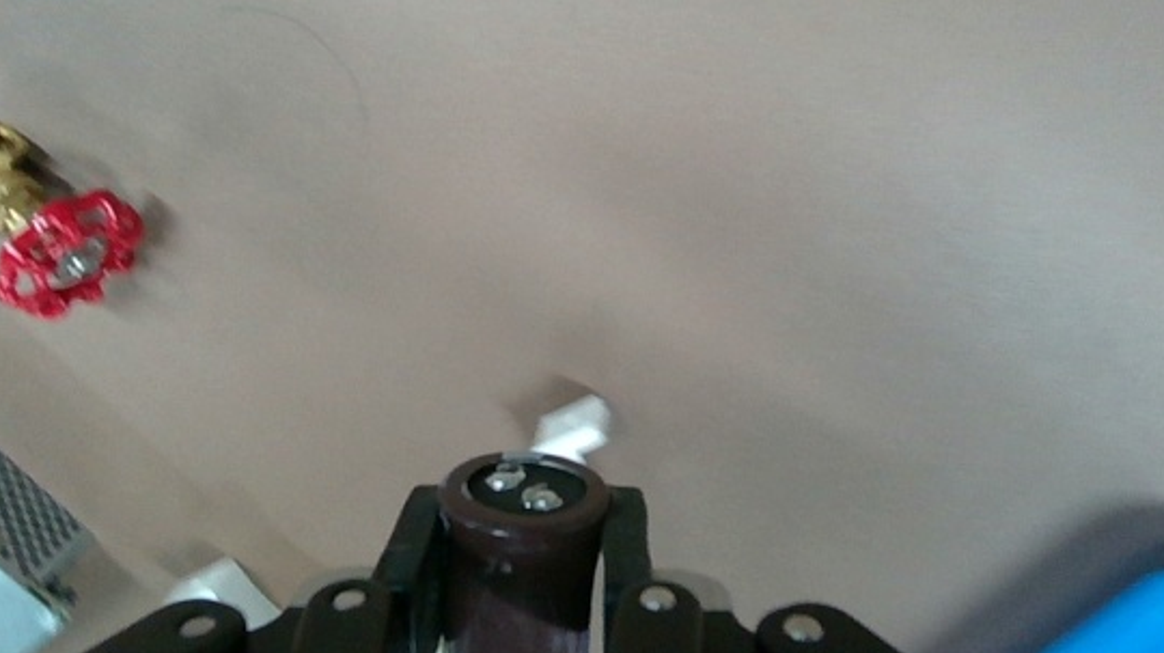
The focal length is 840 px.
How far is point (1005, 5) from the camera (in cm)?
27.5
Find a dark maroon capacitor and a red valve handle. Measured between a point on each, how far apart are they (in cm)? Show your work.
Dark maroon capacitor: at (522, 513), depth ≈ 13.7 cm
Red valve handle: at (82, 238), depth ≈ 27.9 cm
Gap across the image ≈ 16.4 cm
Depth gap = 27.9 - 13.7 = 14.2 cm
Distance = √(gap across the image² + depth gap²) = √(16.4² + 14.2²) = 21.7 cm
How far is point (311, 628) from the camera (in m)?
0.111
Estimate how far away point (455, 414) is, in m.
0.328
